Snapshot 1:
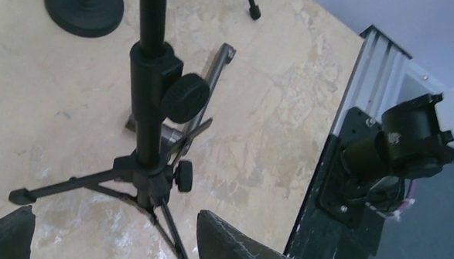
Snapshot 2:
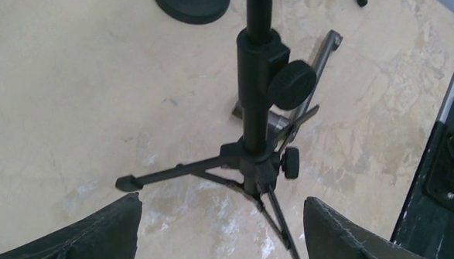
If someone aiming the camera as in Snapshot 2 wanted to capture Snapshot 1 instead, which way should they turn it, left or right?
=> Right.
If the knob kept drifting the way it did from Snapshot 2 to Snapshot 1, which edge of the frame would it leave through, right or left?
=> Left.
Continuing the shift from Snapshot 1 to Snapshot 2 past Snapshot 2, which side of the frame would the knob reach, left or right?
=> Right.
